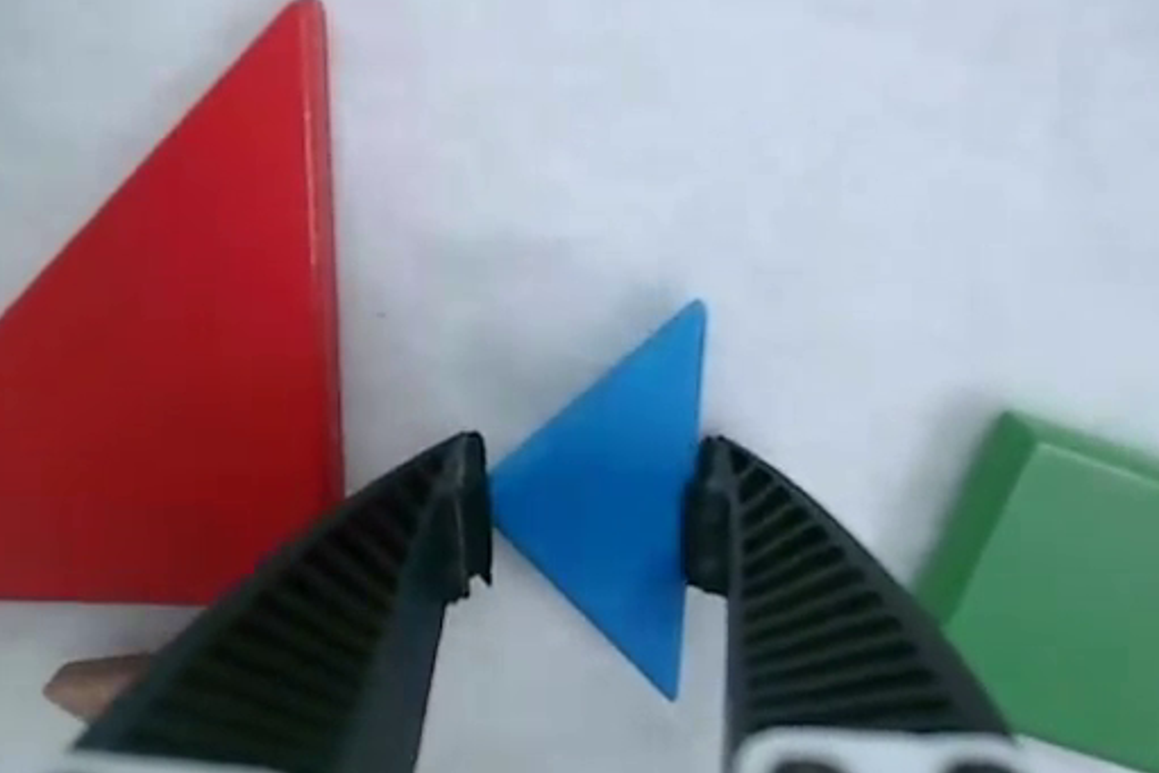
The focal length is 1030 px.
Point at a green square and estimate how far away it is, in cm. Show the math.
Location: (1094, 590)
Opposite edges: (1044, 740), (1143, 453)
Apparent span = sqrt((1143 - 1044)**2 + (740 - 453)**2) = 304 px
Real span ~ 3.7 cm
Distance = focal length * real span / apparent span = 1030 * 3.7 / 304 = 12.5 cm
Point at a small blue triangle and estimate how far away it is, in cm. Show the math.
Location: (618, 454)
Opposite edges: (492, 485), (682, 500)
Apparent span = sqrt((682 - 492)**2 + (500 - 485)**2) = 191 px
Real span ~ 2.1 cm
Distance = focal length * real span / apparent span = 1030 * 2.1 / 191 = 11.3 cm
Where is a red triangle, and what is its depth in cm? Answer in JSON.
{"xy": [141, 413], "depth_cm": 12.0}
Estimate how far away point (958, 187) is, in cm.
11.6
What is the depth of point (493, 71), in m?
0.115
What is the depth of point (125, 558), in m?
0.124
